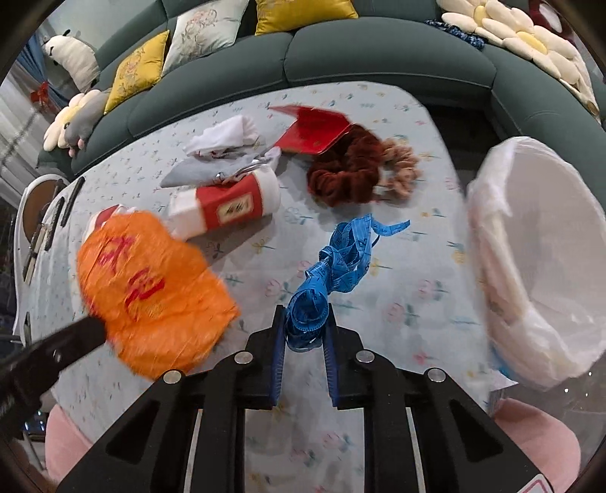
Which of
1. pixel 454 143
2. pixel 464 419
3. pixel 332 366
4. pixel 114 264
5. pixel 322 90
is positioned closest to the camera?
pixel 464 419

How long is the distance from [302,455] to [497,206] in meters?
0.25

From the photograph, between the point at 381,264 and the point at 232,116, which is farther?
the point at 232,116

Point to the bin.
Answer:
[538, 247]

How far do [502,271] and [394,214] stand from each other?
4.07 inches

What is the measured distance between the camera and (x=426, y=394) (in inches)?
2.32

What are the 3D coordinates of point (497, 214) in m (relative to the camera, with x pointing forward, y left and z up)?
(0.136, -0.151, 0.032)

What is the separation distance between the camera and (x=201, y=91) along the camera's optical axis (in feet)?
1.96

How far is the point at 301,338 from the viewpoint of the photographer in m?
0.10

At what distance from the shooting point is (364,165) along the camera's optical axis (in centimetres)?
17.4

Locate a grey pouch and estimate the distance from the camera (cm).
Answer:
[205, 171], 21.4 cm

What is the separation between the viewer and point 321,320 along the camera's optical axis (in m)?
0.10

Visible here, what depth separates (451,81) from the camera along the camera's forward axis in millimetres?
465

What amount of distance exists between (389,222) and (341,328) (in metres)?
0.12

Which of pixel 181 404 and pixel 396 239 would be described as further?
pixel 396 239

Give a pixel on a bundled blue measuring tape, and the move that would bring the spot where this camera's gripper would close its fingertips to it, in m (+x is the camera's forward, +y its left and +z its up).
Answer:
(333, 262), offset (-0.018, -0.013, 0.033)

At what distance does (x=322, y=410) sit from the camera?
144 millimetres

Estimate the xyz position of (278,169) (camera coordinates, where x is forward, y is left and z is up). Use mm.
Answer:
(237, 27, 91)

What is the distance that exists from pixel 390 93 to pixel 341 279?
0.30 metres

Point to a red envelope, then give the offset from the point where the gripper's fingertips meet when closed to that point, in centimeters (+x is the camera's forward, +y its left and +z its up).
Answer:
(314, 129), offset (8.4, -1.0, 16.3)

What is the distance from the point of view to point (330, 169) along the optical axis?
0.651 feet

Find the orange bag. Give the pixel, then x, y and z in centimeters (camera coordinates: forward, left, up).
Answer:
[152,288], at (11.5, 8.8, -1.9)

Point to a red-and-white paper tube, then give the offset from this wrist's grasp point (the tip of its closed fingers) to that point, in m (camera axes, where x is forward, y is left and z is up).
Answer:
(227, 205), offset (0.044, 0.060, 0.075)
